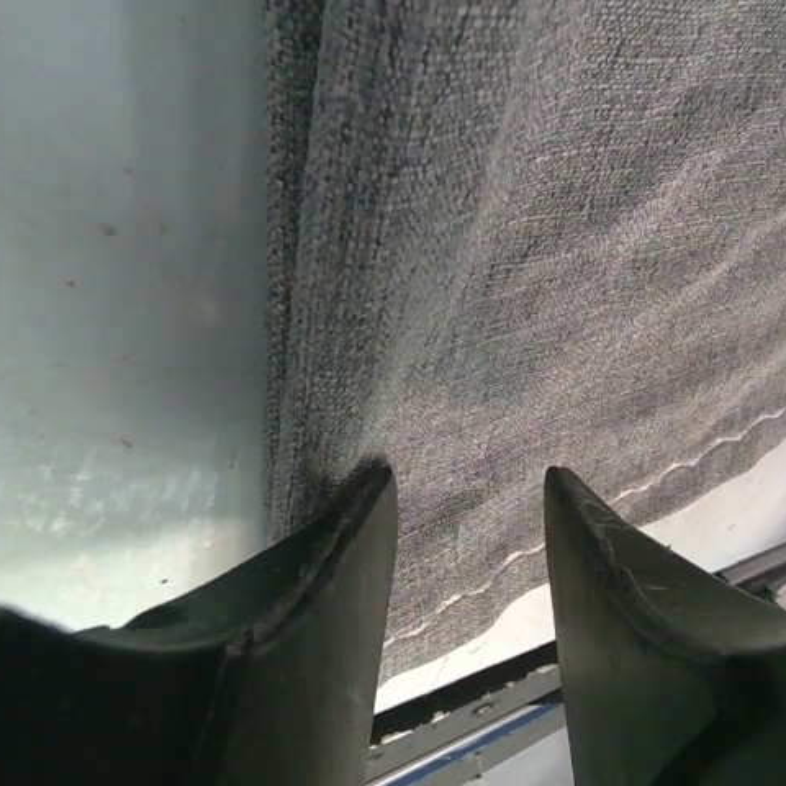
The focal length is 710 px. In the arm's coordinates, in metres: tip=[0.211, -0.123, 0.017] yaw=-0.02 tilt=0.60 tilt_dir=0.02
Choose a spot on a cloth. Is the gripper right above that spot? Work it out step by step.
Cloth: pixel (624, 200)
Where the gripper would land: (448, 466)
Gap right in the picture ≈ 0.043 m
Gap up in the picture ≈ 0.050 m
Picture right, in the arm's axes = (cos(yaw), sin(yaw)) = (cos(-0.02), sin(-0.02)) = (1.000, -0.020)
Picture up, in the arm's axes = (-sin(yaw), cos(yaw)) = (0.020, 1.000)
Move = gap right × picture right + gap up × picture up = 0.043 × (1.000, -0.020) + 0.050 × (0.020, 1.000) = (0.044, 0.049) m
New position = tip + move = (0.211, -0.123) + (0.044, 0.049) = (0.255, -0.074) m
Distance to move = √(0.044² + 0.049²) = 0.066 m
Lined up (within 0.02 m)? 0.066 ≥ 0.02, so no
